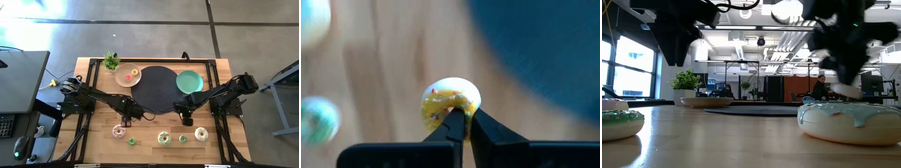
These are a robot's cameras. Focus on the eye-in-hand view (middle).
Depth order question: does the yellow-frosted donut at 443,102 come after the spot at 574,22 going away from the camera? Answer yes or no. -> No.
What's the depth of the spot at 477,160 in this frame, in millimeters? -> 81
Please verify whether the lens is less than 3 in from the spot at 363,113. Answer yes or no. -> No.
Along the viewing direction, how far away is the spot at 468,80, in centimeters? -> 15.9
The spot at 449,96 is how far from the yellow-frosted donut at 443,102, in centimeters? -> 0.5
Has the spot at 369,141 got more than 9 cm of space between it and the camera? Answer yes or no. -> Yes.
